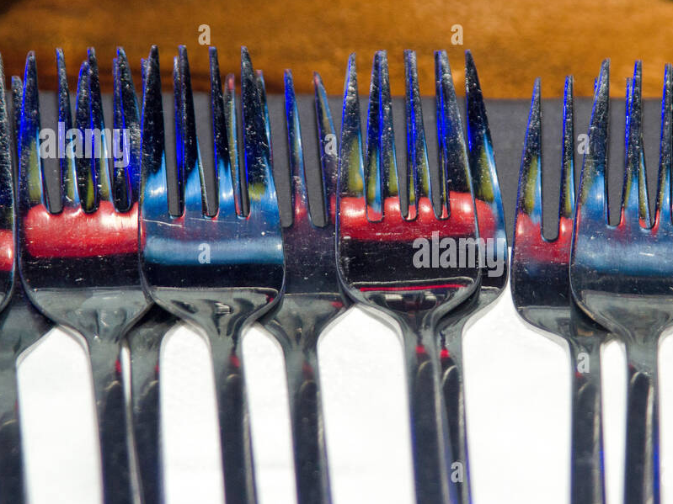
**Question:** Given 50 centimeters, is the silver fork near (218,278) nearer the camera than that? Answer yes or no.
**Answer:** yes

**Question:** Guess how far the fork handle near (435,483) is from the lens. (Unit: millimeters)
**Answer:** about 199 millimeters

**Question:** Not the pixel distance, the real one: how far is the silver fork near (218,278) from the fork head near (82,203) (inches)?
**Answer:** about 1.2 inches

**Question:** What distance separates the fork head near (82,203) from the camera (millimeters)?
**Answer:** about 219 millimeters

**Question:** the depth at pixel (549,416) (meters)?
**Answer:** about 0.210 meters

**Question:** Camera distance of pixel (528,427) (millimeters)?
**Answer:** about 209 millimeters

